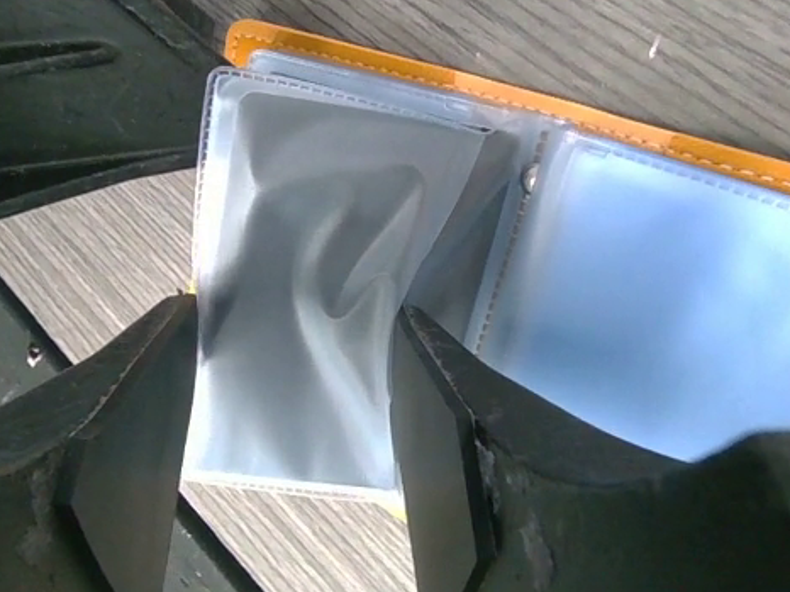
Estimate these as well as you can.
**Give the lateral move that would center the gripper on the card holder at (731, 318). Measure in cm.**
Roughly 7.5 cm right for the card holder at (731, 318).

